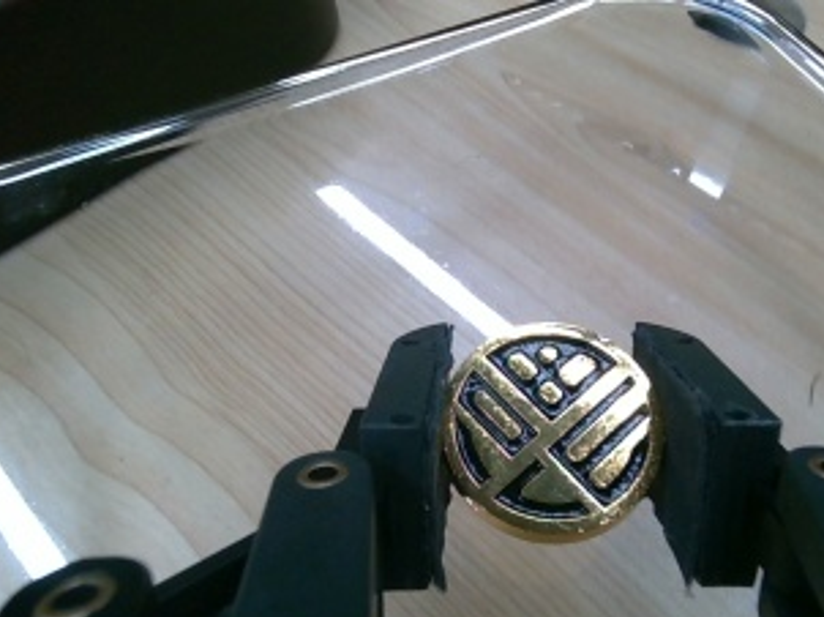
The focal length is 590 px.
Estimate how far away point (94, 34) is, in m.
0.167
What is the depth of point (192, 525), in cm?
14.8
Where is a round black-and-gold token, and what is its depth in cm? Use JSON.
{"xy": [549, 427], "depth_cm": 8.5}
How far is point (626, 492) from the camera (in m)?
0.080
